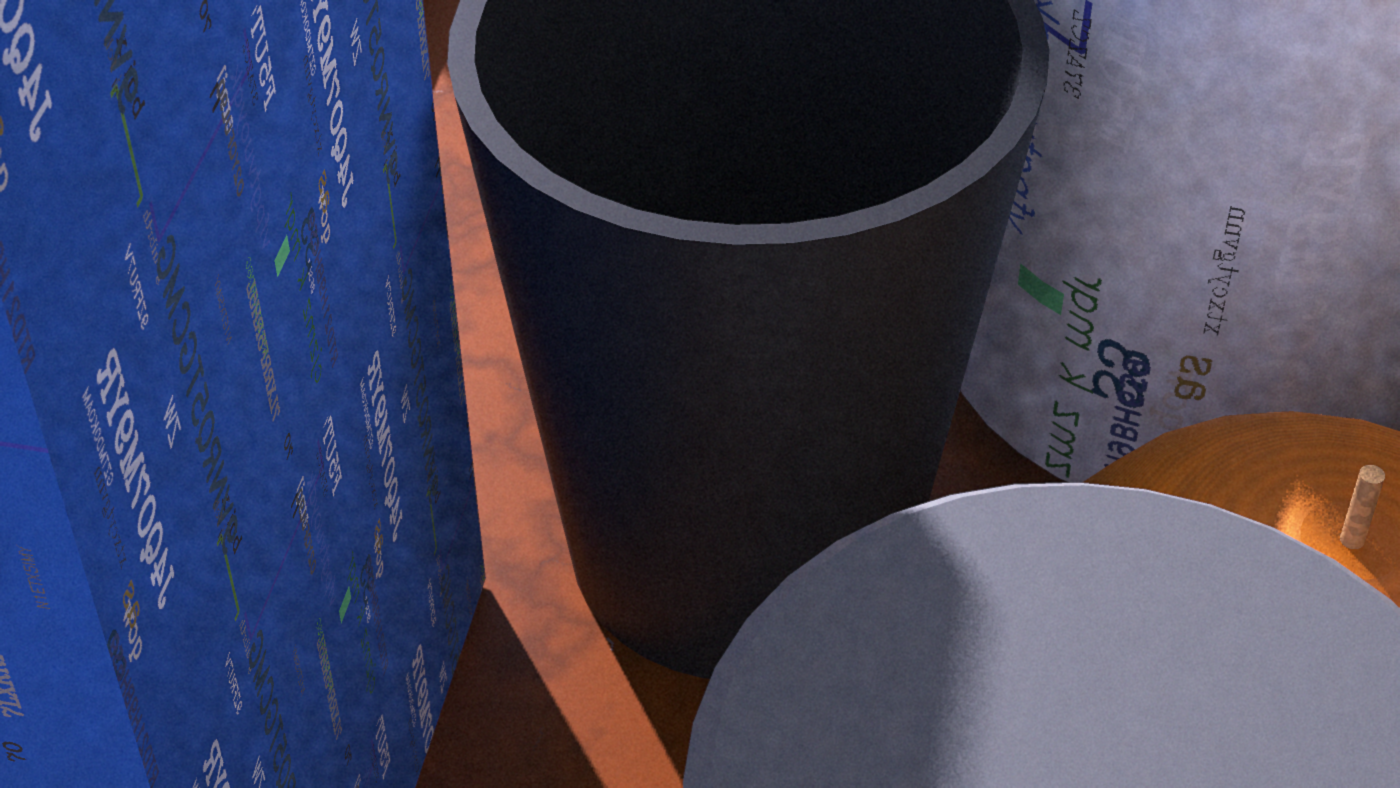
| more remote of the cup at [730, 335] and the surface at [821, 129] | the surface at [821, 129] |
| more distant: the surface at [934, 699] or the surface at [784, 441] | the surface at [784, 441] |
| proximity winner the surface at [968, 570] vs the surface at [661, 260] | the surface at [968, 570] |
| viewer distance to the surface at [750, 710] | 6.5 in |
